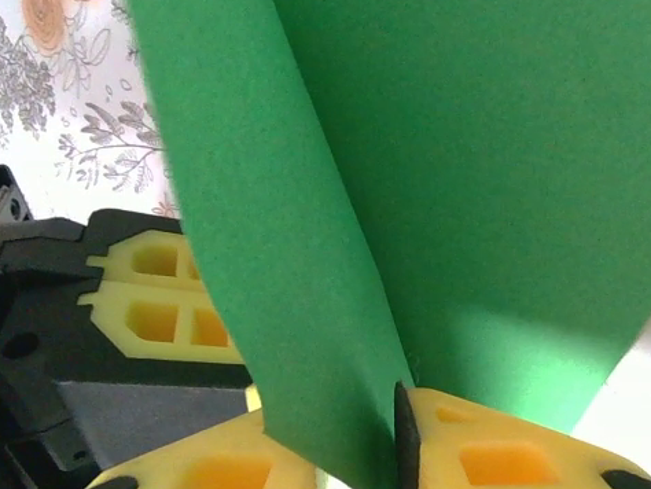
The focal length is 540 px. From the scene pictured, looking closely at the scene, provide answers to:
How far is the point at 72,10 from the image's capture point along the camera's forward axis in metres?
0.21

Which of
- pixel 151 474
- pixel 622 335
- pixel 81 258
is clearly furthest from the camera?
pixel 81 258

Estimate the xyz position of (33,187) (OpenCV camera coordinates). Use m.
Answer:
(-0.148, -0.029, 0.279)

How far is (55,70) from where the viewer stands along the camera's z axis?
0.23 m

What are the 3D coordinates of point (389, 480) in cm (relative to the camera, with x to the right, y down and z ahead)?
(1.0, 3.8, 8.8)

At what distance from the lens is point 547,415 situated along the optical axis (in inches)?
4.38

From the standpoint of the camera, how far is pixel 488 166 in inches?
4.09

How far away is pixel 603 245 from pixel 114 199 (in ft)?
0.61

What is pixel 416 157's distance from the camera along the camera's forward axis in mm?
115

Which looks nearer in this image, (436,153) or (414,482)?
(414,482)

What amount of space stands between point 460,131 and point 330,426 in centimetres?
6.3

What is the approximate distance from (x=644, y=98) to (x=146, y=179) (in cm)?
16.6

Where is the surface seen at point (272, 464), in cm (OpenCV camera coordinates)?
(-0.7, 2.8, 7.0)

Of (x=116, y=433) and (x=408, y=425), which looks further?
(x=116, y=433)

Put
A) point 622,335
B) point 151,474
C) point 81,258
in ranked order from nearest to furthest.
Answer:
point 151,474, point 622,335, point 81,258

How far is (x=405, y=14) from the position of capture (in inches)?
4.21

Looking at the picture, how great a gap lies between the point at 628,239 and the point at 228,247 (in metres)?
0.07

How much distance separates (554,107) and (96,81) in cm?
17.7

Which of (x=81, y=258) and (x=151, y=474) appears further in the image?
(x=81, y=258)

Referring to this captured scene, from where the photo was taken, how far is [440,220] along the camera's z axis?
115mm

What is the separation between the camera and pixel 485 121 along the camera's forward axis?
102 mm

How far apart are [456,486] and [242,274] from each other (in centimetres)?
3.5

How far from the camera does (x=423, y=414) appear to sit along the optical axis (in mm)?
80
